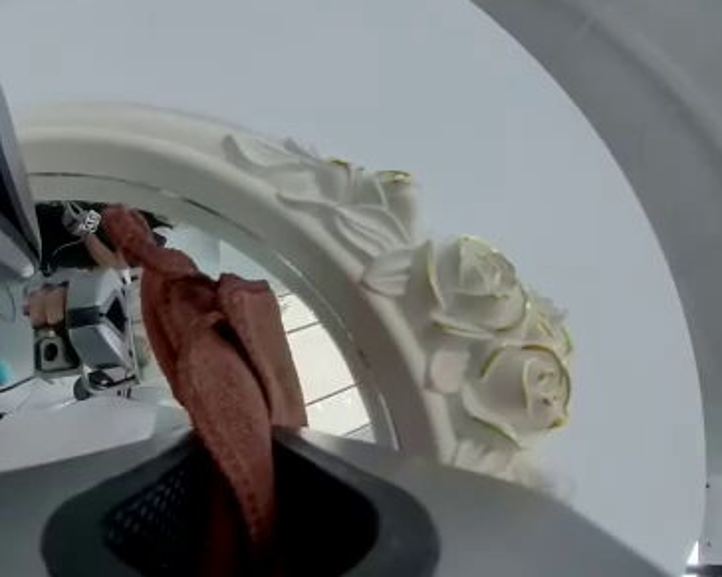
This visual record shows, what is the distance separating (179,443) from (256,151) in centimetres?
14.2

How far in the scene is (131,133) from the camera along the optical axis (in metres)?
0.126

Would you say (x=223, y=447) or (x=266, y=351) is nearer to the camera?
(x=223, y=447)

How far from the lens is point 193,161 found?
0.136m

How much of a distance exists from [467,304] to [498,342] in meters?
0.021

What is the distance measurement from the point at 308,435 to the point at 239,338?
4.1 cm

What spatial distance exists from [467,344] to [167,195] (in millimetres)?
179

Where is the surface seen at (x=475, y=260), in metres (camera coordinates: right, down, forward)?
(0.051, -0.012, 0.140)

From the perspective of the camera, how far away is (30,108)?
103 mm

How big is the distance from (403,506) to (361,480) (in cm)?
1.4

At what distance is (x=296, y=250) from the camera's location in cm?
15.1

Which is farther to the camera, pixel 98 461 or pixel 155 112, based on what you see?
pixel 155 112

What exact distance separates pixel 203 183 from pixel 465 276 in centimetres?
14.0

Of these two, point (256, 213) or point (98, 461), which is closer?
point (98, 461)

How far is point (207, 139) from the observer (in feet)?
0.464

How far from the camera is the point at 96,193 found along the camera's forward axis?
143 millimetres

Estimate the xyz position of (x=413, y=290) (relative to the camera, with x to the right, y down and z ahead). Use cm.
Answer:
(2.3, 0.1, 14.0)

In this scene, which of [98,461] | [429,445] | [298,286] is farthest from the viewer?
[298,286]

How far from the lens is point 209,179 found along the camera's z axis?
5.54 inches

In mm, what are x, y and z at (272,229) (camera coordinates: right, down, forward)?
(-45, -31, 150)

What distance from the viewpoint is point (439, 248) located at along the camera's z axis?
14.4cm

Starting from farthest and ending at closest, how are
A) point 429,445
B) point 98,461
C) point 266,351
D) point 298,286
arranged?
point 298,286
point 429,445
point 266,351
point 98,461

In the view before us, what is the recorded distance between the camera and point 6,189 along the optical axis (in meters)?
0.059
